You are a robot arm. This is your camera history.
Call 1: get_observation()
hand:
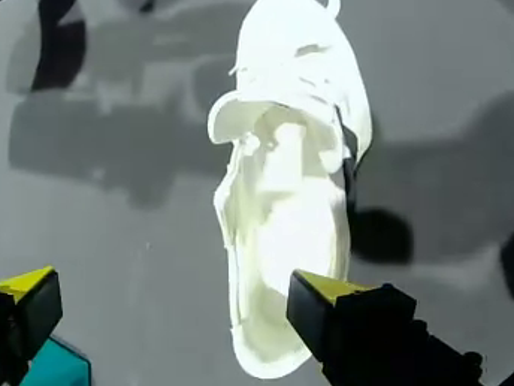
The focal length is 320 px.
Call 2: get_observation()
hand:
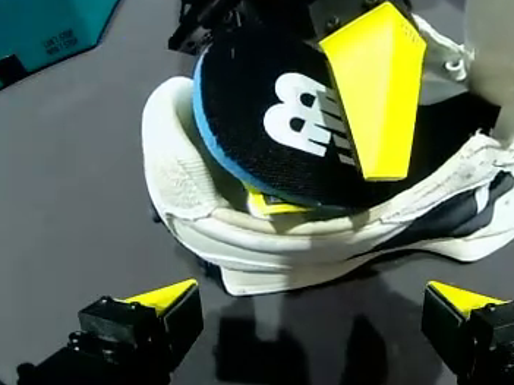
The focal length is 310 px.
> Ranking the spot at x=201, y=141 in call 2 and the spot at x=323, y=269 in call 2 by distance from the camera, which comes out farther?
Probably the spot at x=323, y=269 in call 2.
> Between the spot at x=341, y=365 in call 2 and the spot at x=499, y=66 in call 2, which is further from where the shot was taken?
The spot at x=341, y=365 in call 2 is farther.
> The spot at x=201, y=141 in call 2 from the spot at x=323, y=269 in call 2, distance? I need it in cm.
10.2cm or so.
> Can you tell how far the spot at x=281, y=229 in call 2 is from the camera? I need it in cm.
Its depth is about 10.9cm.
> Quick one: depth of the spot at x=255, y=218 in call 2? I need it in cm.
I'd say 10.8cm.
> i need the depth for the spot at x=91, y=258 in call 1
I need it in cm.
That's 34.1cm.
